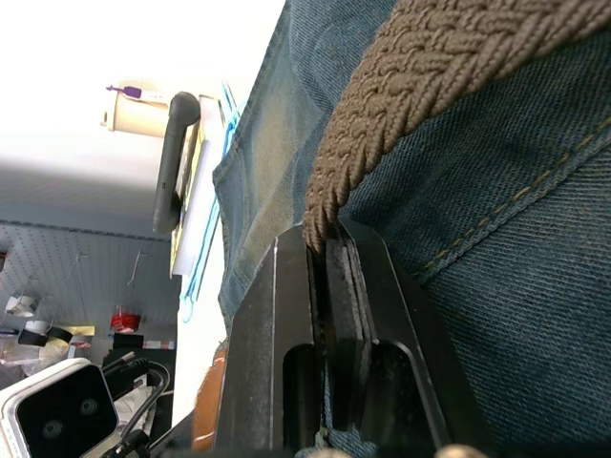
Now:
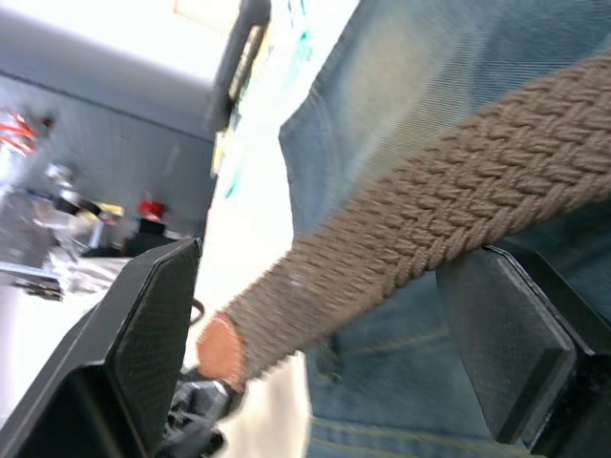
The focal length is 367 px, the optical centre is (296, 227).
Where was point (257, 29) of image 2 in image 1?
[191, 128]
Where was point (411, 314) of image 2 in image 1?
hidden
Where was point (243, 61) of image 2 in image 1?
[185, 159]
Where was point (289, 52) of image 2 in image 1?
[221, 143]
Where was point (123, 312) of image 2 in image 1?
on the gripper
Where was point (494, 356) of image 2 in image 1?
on the gripper
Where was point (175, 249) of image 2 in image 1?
on the gripper
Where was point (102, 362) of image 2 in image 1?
on the gripper
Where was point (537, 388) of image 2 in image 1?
on the gripper
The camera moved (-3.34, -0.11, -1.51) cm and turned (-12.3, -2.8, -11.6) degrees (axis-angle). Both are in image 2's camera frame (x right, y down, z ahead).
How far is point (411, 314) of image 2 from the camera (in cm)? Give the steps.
Same point in image 1: hidden, so can't triangulate
Depth by eye ≈ 15.9 cm
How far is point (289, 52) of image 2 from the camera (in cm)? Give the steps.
Same point in image 1: (221, 143)
Lens distortion: small
With the camera's turn undone = (221, 143) rotated by (12.3, 2.8, 11.6) degrees = (262, 43)
Disparity in x = 262 - 289 = -27 px
Pixels from centre = 262 - 296 = -34 px
Depth = (focal length × move right - pixels from centre × move ahead) / disparity = (367 × (-3.34) - (-34) × (-1.51)) / (-27) = (-1225.78 - 51.34) / (-27) = -1277.12 / (-27) = 47.3 cm
